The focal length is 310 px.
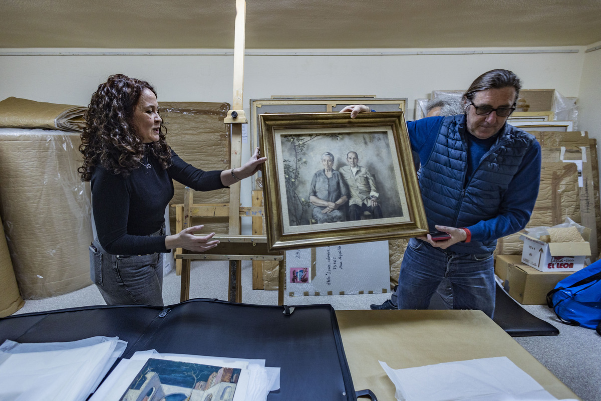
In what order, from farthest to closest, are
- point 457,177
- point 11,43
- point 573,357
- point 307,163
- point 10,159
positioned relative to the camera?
1. point 11,43
2. point 10,159
3. point 573,357
4. point 457,177
5. point 307,163

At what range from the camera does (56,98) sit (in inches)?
116

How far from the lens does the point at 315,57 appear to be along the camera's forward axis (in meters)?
2.97

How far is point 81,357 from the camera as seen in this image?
0.77 m

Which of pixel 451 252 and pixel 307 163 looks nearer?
pixel 307 163

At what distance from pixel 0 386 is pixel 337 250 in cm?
224

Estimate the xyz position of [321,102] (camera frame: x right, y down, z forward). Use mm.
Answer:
(197, -926, 2922)

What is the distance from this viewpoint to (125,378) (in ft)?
2.36

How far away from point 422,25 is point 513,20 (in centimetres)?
65

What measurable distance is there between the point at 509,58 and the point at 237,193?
9.94 ft

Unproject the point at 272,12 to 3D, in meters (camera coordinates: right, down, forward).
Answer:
(-0.19, -1.29, 2.13)

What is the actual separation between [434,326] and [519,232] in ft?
7.86

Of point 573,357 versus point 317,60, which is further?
point 317,60

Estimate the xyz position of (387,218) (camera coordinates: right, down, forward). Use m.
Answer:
(0.29, 0.06, 1.01)

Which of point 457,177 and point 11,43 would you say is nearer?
point 457,177

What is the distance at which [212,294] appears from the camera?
2.58 meters

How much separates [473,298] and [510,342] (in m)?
0.42

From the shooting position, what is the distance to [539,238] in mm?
2465

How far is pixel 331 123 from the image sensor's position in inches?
39.7

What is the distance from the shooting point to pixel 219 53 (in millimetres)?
2945

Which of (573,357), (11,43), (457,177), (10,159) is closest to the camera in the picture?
(457,177)

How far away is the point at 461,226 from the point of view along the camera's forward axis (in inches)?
47.7

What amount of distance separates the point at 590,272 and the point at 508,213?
1.68 meters
